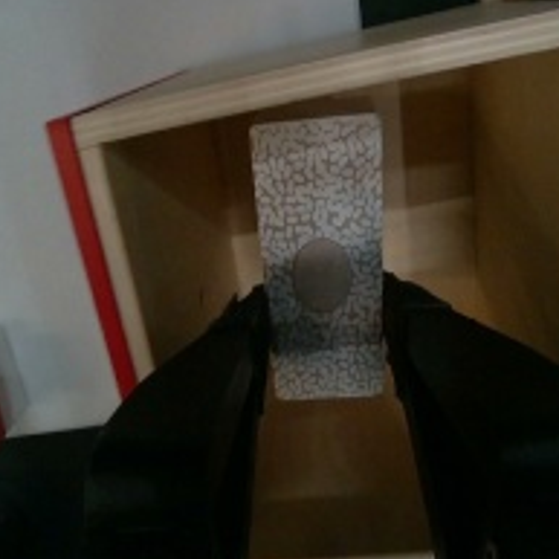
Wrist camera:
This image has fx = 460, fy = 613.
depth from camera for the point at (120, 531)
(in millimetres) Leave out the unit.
73

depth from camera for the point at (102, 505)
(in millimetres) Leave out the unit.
73

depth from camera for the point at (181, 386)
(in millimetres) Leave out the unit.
89

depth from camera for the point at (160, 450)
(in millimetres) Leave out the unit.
74

